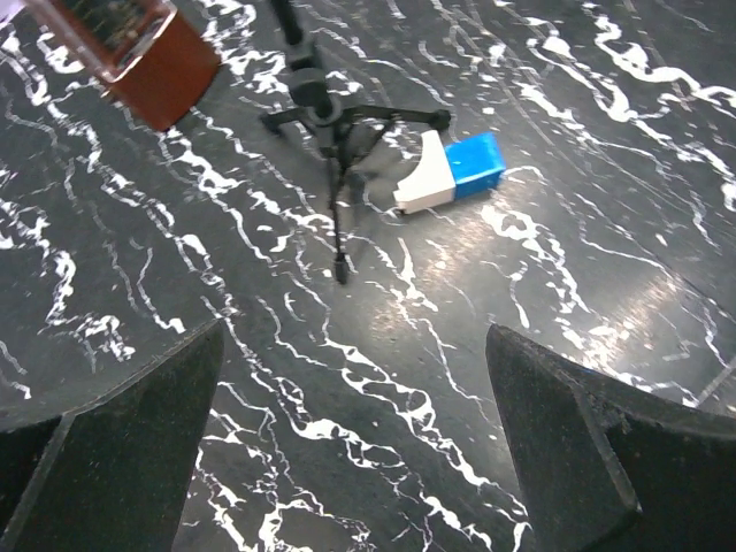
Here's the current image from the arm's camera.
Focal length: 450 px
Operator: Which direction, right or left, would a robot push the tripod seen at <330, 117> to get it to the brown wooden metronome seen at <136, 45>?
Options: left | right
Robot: left
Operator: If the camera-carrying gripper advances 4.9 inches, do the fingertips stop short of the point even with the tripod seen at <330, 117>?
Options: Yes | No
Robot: Yes
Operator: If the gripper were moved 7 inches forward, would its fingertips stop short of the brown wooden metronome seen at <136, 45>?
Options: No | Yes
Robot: Yes
